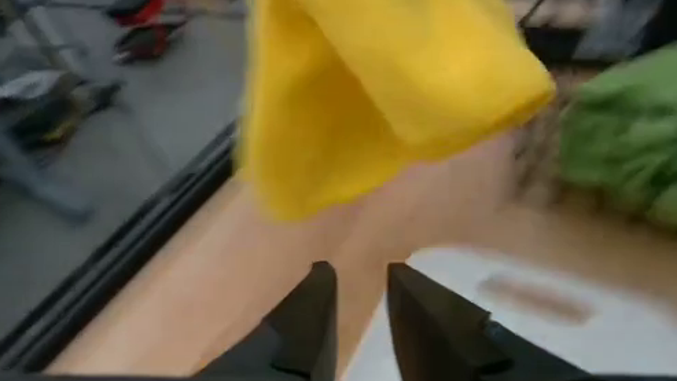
Tell me the depth offset from the surface at (47, 246) to the surface at (164, 0). Answer in meters. 1.31 meters.
For my depth test, please say which of the surface at (372, 138) and the surface at (140, 66) is the farther object. The surface at (140, 66).
How much distance lies between the surface at (80, 30) and the surface at (372, 138), point to point? Answer in meters. 3.94 meters.
Looking at this photo, what's the depth of the surface at (273, 87)? Answer in meters. 0.21 meters.
